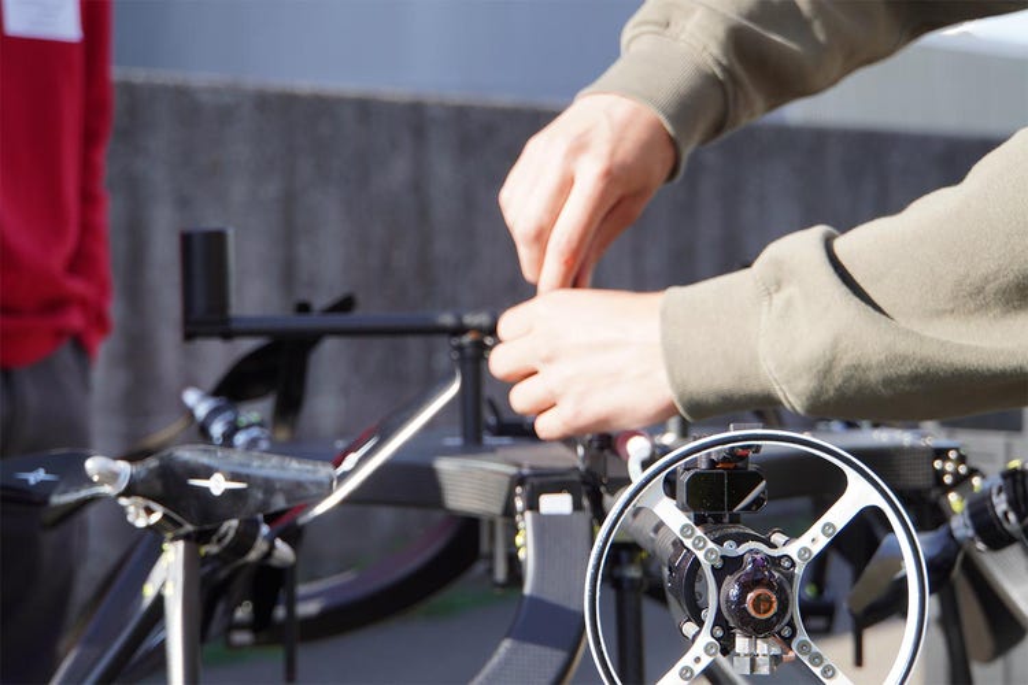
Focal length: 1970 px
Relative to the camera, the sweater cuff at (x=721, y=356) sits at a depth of 4 feet.
